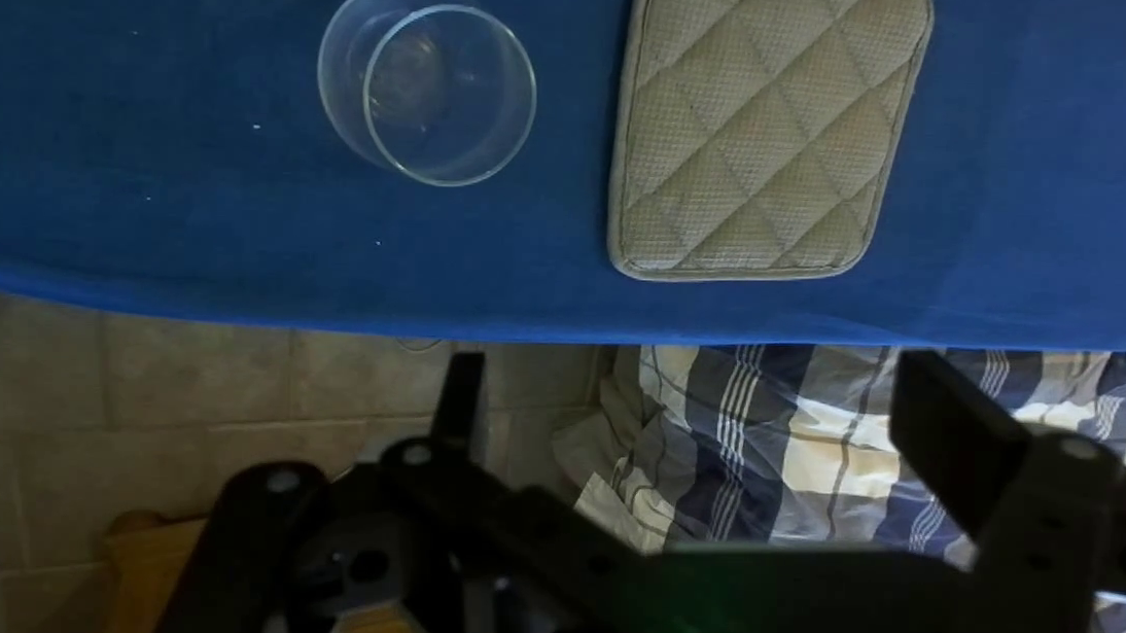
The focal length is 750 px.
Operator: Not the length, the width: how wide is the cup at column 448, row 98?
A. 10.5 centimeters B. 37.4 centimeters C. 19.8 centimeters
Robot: A. 10.5 centimeters
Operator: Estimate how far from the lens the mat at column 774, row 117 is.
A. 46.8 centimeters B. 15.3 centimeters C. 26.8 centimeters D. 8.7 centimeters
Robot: A. 46.8 centimeters
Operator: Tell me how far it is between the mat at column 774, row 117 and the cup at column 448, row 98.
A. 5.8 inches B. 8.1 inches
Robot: B. 8.1 inches
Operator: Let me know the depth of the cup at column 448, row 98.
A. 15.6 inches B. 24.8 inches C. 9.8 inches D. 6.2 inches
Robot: A. 15.6 inches
